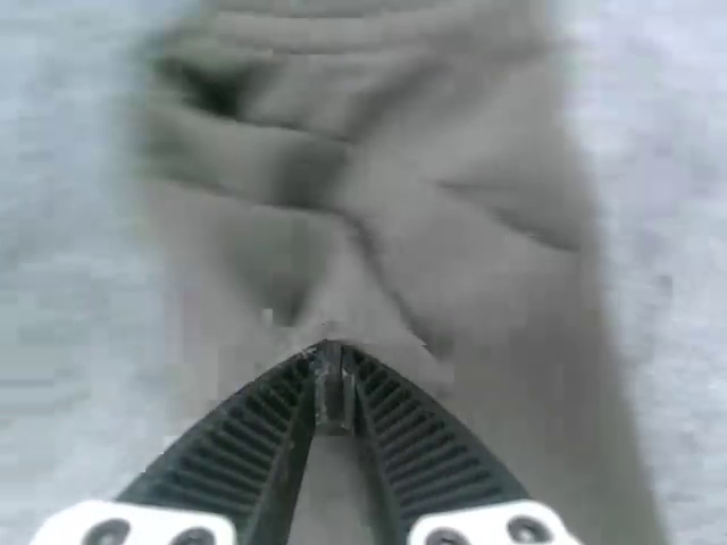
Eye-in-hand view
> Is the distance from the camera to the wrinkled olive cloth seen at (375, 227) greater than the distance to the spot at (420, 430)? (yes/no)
Yes
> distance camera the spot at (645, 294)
0.158 meters
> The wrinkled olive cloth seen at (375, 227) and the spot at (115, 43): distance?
0.078 meters
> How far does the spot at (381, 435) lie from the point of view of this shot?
0.098 meters
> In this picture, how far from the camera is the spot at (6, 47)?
0.124 meters
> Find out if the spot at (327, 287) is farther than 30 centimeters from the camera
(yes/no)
No
